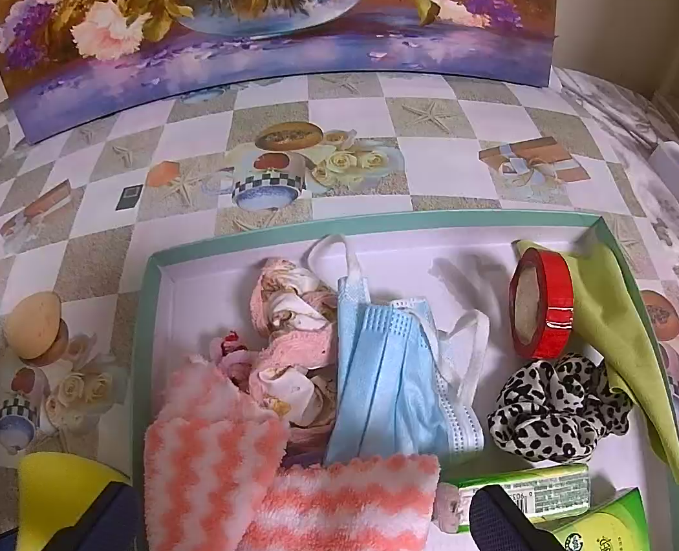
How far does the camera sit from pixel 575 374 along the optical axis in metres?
0.172

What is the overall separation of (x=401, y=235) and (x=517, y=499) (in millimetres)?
156

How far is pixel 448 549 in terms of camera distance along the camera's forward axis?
15.3 centimetres

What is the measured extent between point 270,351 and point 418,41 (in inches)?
13.10

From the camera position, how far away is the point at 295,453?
0.158 m

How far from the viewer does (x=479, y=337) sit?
0.167 metres

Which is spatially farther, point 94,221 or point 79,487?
point 94,221

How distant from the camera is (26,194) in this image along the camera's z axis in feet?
1.020

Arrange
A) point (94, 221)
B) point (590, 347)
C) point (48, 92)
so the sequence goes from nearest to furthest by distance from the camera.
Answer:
point (590, 347)
point (94, 221)
point (48, 92)

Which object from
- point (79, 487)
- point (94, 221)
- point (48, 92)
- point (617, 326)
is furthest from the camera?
point (48, 92)

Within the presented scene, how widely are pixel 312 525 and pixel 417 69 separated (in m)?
0.389

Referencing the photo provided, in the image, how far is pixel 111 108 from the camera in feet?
1.162

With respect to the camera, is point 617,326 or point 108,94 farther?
point 108,94

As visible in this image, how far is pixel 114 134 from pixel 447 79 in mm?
326

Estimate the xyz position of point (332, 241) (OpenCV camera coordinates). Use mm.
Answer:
(-4, -19, 224)

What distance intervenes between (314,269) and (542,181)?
7.71 inches

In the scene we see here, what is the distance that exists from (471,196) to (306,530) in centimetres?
23.3

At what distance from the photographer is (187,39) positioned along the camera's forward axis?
0.320 meters

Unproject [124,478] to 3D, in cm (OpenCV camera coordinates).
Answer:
(-11.1, 10.0, 16.3)

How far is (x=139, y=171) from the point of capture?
29.9cm

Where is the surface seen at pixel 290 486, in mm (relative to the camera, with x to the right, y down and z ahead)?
(-18, 80, 135)

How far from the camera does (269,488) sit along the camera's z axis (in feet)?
0.438

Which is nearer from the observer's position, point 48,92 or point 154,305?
point 154,305
